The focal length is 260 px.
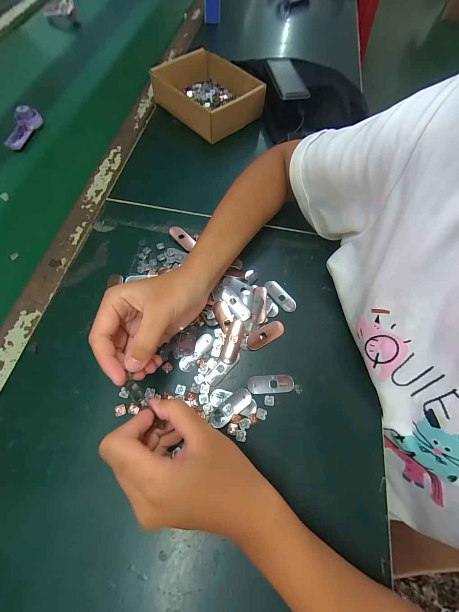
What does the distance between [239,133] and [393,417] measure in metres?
0.498

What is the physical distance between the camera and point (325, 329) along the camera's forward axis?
31.1cm

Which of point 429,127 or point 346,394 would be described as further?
point 346,394

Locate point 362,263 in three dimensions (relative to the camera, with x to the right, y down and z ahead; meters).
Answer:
(0.145, -0.046, 0.288)

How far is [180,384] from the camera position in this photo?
0.283m

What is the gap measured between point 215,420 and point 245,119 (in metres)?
0.495

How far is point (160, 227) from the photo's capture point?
379mm

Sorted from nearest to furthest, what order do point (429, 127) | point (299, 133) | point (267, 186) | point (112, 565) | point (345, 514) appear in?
point (429, 127)
point (112, 565)
point (345, 514)
point (267, 186)
point (299, 133)

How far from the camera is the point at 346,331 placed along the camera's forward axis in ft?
1.003

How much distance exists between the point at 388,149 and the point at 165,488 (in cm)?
31.3

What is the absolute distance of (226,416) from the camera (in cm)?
27.1

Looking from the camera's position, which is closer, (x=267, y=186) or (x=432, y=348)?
(x=432, y=348)

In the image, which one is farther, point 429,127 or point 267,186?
point 267,186

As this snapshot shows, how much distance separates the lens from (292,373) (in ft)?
0.964

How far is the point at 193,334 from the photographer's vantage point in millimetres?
308

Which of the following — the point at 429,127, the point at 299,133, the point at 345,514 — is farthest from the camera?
the point at 299,133

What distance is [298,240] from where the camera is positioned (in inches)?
14.93

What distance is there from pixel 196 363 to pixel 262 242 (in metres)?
0.194

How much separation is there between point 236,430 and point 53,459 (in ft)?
0.585

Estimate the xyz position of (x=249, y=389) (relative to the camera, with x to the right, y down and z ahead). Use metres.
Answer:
(0.022, 0.090, 0.284)

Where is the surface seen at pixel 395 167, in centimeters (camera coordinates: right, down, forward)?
(14.1, -11.8, 22.4)

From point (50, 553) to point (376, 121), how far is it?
47.6 cm

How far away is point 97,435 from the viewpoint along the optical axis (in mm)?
263
